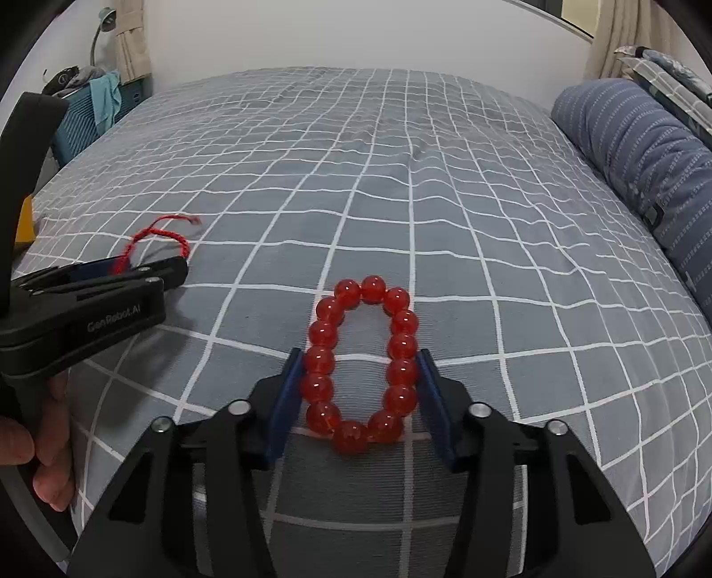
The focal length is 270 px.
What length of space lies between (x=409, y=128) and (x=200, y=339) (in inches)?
16.77

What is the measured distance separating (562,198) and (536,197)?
2.41 inches

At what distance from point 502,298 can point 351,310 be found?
90 millimetres

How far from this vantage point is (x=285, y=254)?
0.162 metres

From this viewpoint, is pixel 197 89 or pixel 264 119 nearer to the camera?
pixel 264 119

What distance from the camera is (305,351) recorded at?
119 millimetres

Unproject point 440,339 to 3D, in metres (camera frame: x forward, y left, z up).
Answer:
(0.128, -0.037, -0.024)

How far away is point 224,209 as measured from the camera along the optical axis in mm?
197

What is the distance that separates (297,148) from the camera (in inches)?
11.69

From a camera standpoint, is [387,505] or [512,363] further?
[512,363]

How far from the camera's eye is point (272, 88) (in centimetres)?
53.1

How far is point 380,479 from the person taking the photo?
0.082m

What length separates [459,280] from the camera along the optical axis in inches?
6.18

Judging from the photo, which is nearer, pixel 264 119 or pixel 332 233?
pixel 332 233

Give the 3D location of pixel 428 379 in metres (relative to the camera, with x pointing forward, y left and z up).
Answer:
(0.092, -0.023, -0.032)

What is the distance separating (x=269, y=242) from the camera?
16.9cm

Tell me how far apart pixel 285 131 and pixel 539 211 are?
357 millimetres
